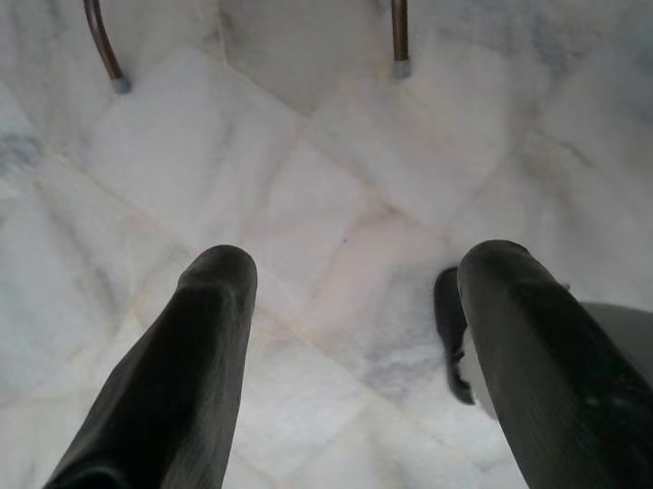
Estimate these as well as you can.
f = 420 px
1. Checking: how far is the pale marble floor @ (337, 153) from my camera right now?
~0.617 m.
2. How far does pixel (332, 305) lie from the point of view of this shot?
~0.626 m.
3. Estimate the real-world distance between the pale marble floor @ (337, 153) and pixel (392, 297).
~0.229 m.
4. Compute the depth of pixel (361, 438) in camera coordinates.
~0.624 m.
